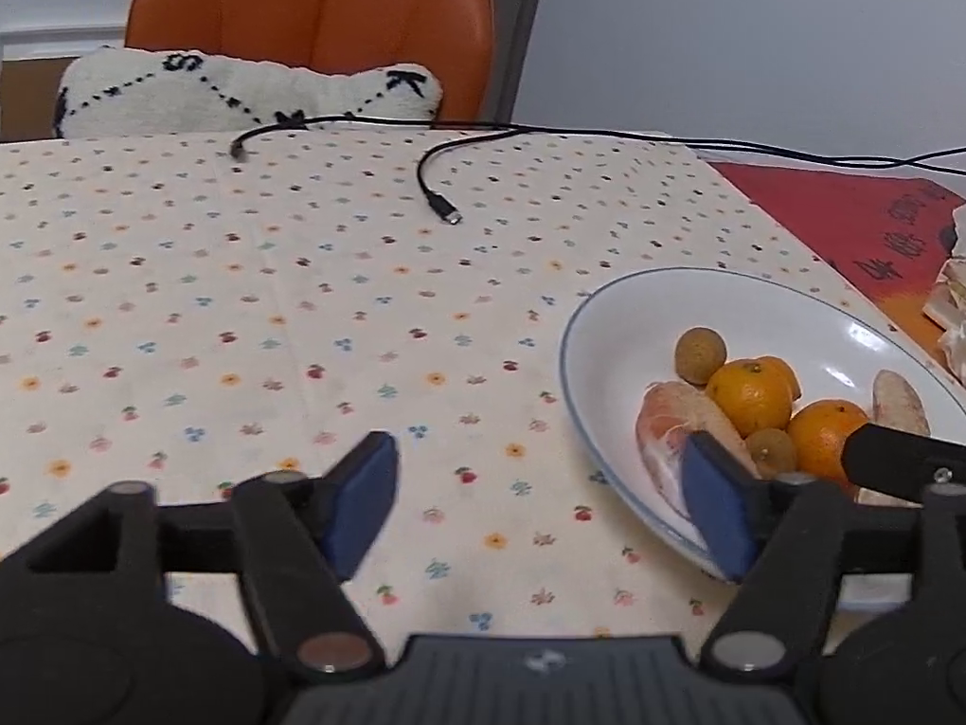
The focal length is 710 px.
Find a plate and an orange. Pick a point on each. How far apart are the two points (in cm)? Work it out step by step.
Plate: pixel (625, 327), depth ≈ 32.2 cm
Orange: pixel (751, 391), depth ≈ 28.6 cm
Gap in the image plane ≈ 5.6 cm
Depth gap = 32.2 - 28.6 = 3.6 cm
Straight-line distance = sqrt(gap in the image plane^2 + depth gap^2) = sqrt(5.6^2 + 3.6^2) = 6.7 cm
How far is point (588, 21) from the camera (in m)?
1.612
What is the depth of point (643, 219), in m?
0.496
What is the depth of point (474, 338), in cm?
33.3
